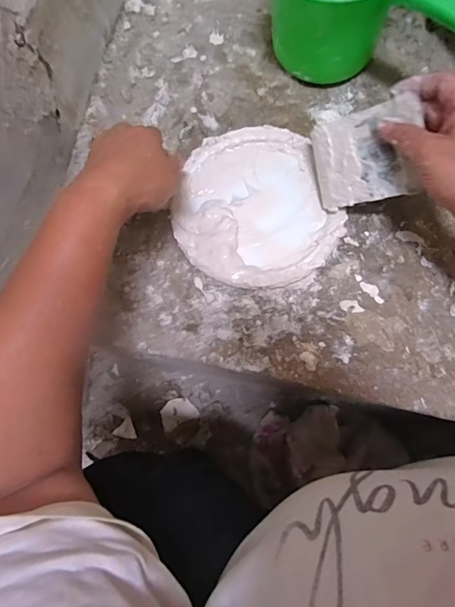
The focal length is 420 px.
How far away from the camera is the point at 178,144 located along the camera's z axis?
45.5 cm

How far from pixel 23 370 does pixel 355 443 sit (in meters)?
0.400

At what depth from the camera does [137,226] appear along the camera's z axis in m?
0.438

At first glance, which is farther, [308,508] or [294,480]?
[294,480]

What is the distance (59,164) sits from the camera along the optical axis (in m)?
0.431

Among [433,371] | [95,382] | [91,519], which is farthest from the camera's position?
[95,382]

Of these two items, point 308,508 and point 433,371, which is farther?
point 433,371

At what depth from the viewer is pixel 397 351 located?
0.384 meters

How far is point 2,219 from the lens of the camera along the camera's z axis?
36.3 centimetres

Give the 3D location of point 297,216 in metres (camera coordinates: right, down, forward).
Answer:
(0.072, -0.089, 0.420)

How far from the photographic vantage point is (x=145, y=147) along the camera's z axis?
320 millimetres

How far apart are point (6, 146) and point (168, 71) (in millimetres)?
224

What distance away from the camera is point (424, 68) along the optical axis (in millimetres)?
437

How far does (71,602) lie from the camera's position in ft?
0.598

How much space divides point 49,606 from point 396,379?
0.308 metres

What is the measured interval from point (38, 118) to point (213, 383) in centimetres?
40.0

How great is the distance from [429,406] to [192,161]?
0.334 meters

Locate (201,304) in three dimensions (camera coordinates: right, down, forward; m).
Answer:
(-0.025, 0.000, 0.411)

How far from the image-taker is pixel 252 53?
0.473m

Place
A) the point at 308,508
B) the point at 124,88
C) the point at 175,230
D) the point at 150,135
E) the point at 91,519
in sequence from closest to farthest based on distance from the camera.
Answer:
the point at 91,519
the point at 308,508
the point at 150,135
the point at 175,230
the point at 124,88

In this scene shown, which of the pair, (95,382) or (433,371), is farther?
(95,382)

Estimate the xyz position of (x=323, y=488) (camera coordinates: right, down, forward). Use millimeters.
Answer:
(61, 118, 268)

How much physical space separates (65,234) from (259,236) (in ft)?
0.659
